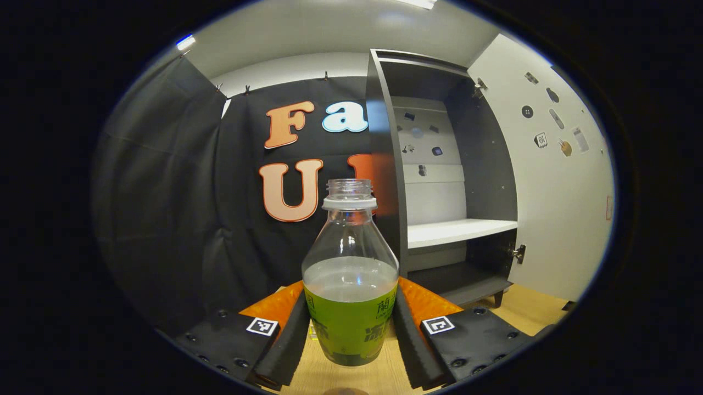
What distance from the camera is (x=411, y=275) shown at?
0.53 metres

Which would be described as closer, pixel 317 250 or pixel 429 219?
pixel 317 250

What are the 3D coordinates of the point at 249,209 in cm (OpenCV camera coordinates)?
(-50.9, 6.5, 78.0)

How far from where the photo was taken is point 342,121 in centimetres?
78.6

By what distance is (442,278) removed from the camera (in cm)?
45.3

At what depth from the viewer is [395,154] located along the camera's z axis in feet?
1.06

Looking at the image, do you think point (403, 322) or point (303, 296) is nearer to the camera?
point (403, 322)

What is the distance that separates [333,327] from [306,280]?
4.4 centimetres

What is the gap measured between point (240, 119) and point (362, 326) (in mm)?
1121

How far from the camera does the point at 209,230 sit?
2.022ft

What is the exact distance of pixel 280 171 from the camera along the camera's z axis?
0.75m

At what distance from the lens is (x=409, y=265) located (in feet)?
1.84

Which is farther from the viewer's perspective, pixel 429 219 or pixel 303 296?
pixel 429 219

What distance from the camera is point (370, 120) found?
0.59 m

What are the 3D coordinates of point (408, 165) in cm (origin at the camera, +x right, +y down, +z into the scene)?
(20.7, -13.0, 59.5)

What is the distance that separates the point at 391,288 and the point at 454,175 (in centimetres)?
63.3

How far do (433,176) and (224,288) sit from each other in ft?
3.62

